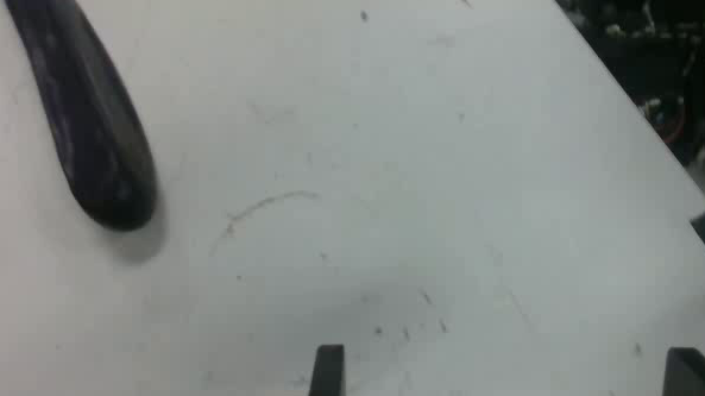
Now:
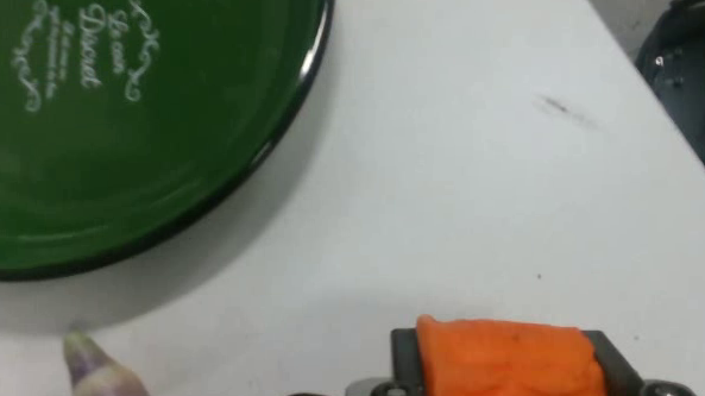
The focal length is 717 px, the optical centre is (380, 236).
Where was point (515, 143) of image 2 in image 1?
out of view
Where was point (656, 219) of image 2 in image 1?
out of view
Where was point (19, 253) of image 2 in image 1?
out of view
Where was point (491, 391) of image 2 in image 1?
out of view
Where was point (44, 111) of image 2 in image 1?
out of view
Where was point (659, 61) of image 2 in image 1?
out of view
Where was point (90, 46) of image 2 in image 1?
out of view
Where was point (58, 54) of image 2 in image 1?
out of view
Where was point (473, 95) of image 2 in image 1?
out of view
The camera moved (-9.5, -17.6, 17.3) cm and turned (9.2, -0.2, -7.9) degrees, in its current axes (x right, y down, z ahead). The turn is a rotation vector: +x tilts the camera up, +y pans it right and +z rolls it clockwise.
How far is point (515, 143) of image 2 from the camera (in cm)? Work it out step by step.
In image 1: out of view, so can't triangulate
Estimated depth ≈ 27.4 cm
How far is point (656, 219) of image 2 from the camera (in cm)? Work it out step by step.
In image 1: out of view, so can't triangulate
Estimated depth ≈ 26.0 cm
